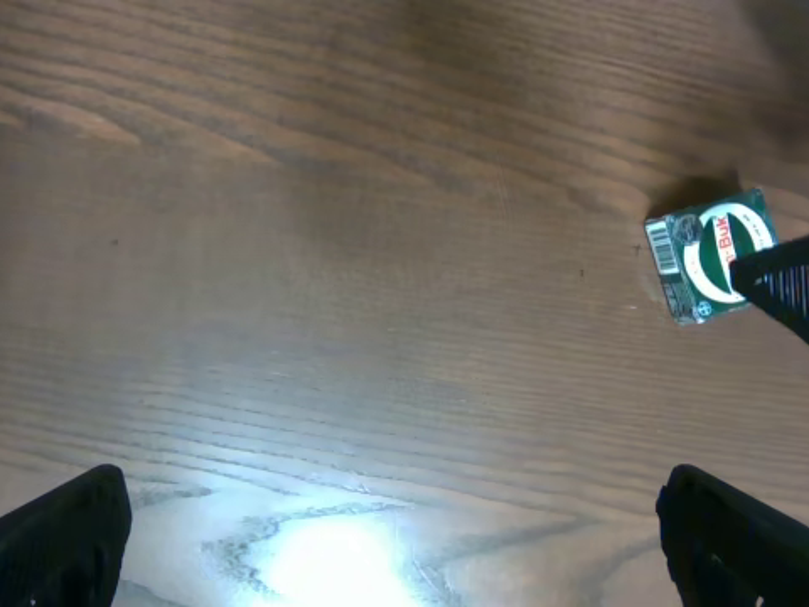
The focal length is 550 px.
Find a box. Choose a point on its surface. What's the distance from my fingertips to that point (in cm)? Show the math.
Where the fingertips would meet: pixel (387, 499), depth ≈ 9.5 cm
Box: pixel (715, 233), depth ≈ 30.7 cm
Ahead = object depth - fingertip depth = 30.7 - 9.5 = 21.2 cm
Right of the fingertips ≈ 18.3 cm
Down from the fingertips ≈ -7.4 cm
Straight-line distance = √(ahead² + right² + down²) = √(21.2² + 18.3² + (-7.4)²) = 29.0 cm
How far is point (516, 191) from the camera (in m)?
0.319
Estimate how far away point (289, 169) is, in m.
0.305
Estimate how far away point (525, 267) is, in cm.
32.0
